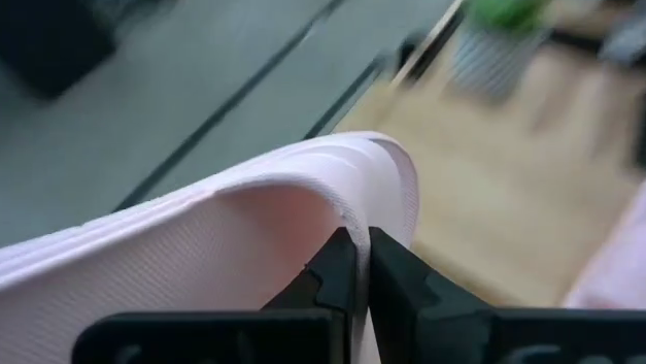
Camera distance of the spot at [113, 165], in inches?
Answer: That's 72.4 inches.
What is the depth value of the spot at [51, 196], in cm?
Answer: Somewhere near 176.5 centimeters.
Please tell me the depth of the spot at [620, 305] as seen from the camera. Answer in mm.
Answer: The spot at [620, 305] sits about 244 millimeters away.
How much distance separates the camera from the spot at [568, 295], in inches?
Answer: Approximately 11.3 inches.
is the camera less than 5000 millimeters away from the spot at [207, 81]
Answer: yes
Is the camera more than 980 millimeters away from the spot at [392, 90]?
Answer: no
